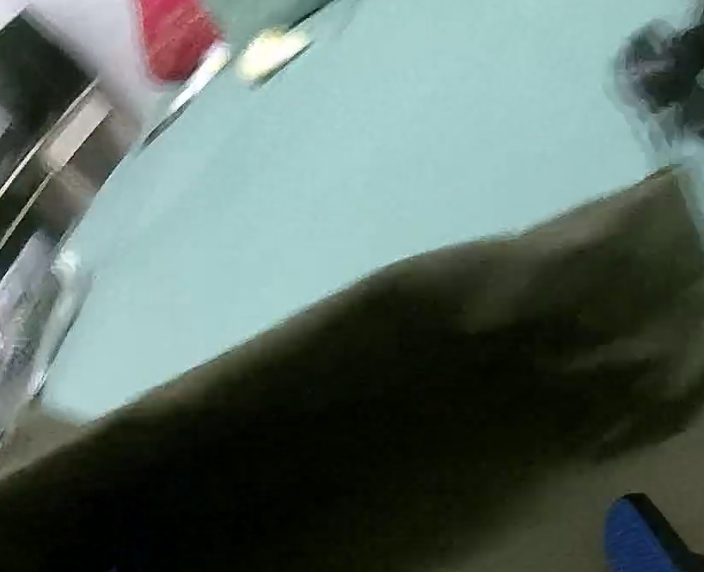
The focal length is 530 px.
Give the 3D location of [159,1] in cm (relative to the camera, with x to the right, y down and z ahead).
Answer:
(-51.8, -76.7, 120.2)

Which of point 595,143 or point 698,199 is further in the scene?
point 595,143

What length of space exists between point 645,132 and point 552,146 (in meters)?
0.042

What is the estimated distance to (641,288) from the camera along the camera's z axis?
0.126 metres

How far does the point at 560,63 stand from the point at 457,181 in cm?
9.6

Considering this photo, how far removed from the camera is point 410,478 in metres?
0.141

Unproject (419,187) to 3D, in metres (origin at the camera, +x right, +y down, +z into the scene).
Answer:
(0.032, -0.048, 0.254)

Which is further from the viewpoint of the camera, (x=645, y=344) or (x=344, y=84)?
(x=344, y=84)

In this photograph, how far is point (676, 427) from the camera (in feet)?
0.359

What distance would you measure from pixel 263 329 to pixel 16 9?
218.9 centimetres

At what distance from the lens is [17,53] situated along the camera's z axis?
1465 millimetres

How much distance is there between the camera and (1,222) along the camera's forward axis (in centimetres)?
152.9

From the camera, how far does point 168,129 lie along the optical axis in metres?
1.122

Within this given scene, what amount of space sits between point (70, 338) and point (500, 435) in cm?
56.9

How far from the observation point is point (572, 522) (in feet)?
0.367

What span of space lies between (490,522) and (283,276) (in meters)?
0.189

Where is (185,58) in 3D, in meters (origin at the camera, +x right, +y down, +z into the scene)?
(-0.436, -0.595, 1.242)

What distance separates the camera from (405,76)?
37.0cm

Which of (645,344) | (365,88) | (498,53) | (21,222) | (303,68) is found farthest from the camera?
(21,222)

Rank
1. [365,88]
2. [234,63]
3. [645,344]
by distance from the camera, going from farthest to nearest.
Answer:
[234,63]
[365,88]
[645,344]

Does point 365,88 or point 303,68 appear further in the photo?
point 303,68

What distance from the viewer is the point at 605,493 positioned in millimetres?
111
